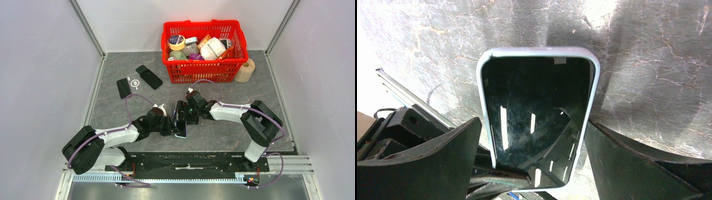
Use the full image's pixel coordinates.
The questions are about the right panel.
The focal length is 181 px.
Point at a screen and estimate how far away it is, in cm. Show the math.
Location: (537, 120)
Edges: (489, 122), (582, 123)
Span in the image = sqrt((582 - 489)^2 + (123 - 122)^2) = 93 px
Physical span: about 6.7 cm
Depth = focal length * physical span / span in the image = 181 * 6.7 / 93 = 13.0 cm
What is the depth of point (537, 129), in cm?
13.4
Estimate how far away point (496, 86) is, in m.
0.113
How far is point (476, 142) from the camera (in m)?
0.136
